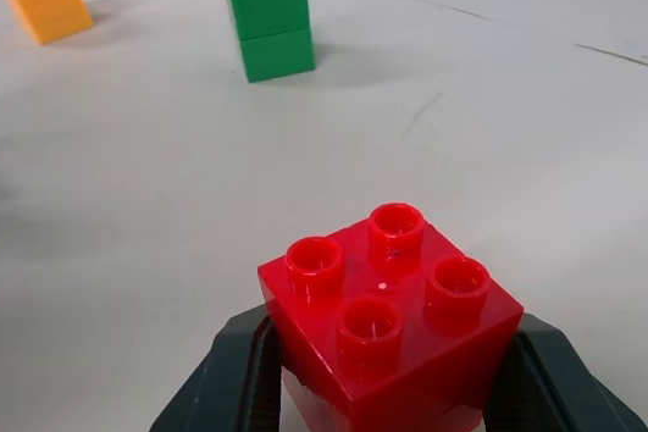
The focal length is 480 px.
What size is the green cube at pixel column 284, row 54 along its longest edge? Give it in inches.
Roughly 1.1in.

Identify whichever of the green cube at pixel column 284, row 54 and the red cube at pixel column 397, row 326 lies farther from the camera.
The green cube is the more distant one.

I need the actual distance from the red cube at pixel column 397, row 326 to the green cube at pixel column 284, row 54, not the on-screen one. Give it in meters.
Roughly 0.165m in a straight line.

